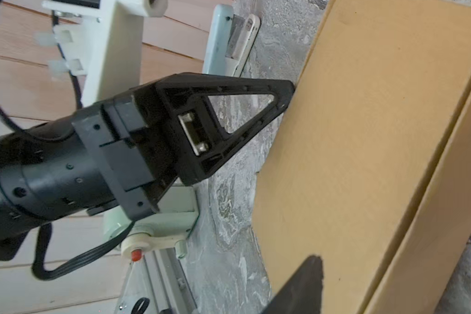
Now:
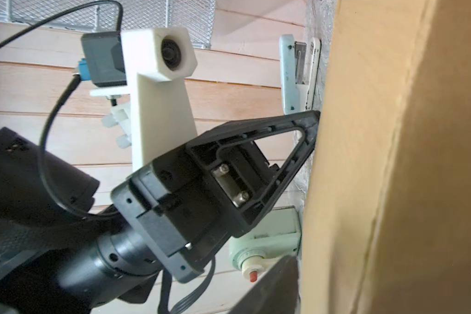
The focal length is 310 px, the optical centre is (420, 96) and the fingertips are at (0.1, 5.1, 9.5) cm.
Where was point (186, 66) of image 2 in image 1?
[159, 7]
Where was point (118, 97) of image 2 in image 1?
[67, 16]
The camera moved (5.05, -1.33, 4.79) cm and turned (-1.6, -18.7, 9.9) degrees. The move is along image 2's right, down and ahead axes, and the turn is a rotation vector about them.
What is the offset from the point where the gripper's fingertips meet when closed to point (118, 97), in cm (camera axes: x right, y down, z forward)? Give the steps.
In image 1: (67, 16)
Lens distortion: small
With the camera's turn undone = (67, 16) rotated by (1.6, 18.7, -9.9) degrees = (233, 67)
Parallax in x = 233 - 118 = 115 px
Pixels from centre = 233 - 420 = -187 px
Depth = (focal length * move right - pixels from centre * move ahead) / parallax = (310 * 5.05 - (-187) * 4.79) / 115 = (1565.5 - (-895.73)) / 115 = 2461.23 / 115 = 21.4 cm
Right of the camera = (x - centre x) * depth / focal length = (118 - 420) * 21.4 / 310 = -20.8 cm
Down from the camera = (y - centre y) * depth / focal length = (97 - 96) * 21.4 / 310 = 0.1 cm
Offset = (right, down, depth) - fingertips = (-20.8, 0.1, 21.4) - (0.1, 5.1, 9.5) = (-20.9, -5.0, 11.9) cm
If I closed now, would that point be between the fingertips? no
